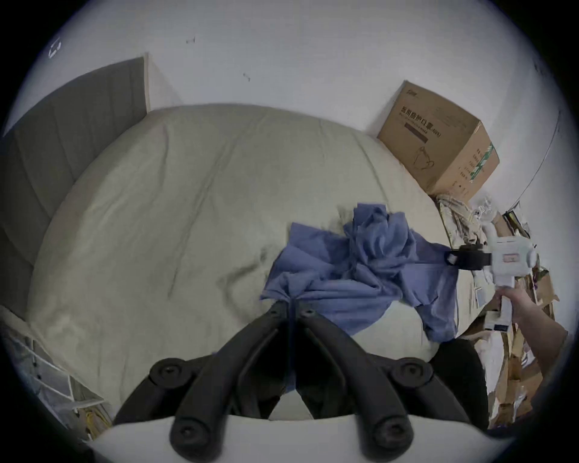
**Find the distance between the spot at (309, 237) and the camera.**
Approximately 0.314 meters.

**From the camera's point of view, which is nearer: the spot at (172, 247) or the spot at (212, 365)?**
I'd say the spot at (212, 365).

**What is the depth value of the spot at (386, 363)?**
Its depth is about 0.050 meters.

